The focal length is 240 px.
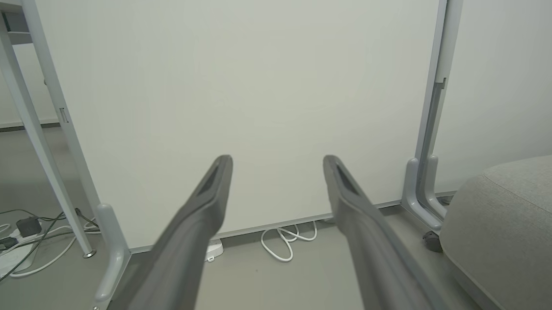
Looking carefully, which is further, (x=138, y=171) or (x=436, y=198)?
(x=436, y=198)

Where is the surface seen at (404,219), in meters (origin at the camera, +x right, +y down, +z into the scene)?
(0.484, 0.243, 0.891)

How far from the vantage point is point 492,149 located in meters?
0.856

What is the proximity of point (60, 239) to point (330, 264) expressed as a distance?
39.80 inches

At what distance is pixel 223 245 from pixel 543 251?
80.4 centimetres

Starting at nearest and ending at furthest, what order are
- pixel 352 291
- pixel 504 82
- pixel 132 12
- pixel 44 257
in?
pixel 132 12 < pixel 352 291 < pixel 504 82 < pixel 44 257

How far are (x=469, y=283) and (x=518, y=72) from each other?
2.373ft

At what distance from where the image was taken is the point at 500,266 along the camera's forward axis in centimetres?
44.0

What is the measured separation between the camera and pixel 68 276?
0.762 m

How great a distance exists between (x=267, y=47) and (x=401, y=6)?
375 mm

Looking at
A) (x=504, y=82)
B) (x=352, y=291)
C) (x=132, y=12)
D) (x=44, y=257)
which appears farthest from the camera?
(x=44, y=257)

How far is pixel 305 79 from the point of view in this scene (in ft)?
2.078

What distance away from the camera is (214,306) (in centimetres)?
64.3

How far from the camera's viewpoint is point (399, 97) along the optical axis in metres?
0.704

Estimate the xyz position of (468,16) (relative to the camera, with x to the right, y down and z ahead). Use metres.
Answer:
(0.558, -0.402, 0.637)

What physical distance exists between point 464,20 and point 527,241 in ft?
1.995

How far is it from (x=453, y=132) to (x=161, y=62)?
92.2 centimetres

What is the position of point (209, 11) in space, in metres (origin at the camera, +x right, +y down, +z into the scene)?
(-0.151, -0.327, 0.536)

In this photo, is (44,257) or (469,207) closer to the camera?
(469,207)

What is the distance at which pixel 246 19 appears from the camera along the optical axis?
55.4 centimetres

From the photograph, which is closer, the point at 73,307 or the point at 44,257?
the point at 73,307

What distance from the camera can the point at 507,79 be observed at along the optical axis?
744 mm

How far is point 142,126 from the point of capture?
0.611 meters
